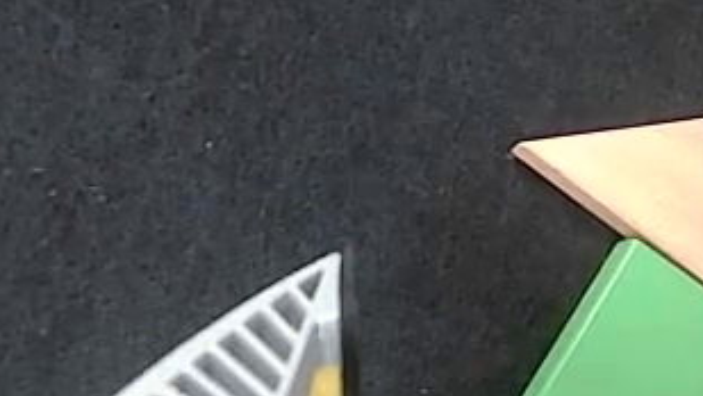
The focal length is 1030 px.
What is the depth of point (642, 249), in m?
0.17
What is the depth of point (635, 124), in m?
0.18
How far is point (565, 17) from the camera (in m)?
0.18
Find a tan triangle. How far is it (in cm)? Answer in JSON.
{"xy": [654, 180], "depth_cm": 17.9}
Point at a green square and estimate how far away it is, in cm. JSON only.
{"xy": [640, 390], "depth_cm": 16.7}
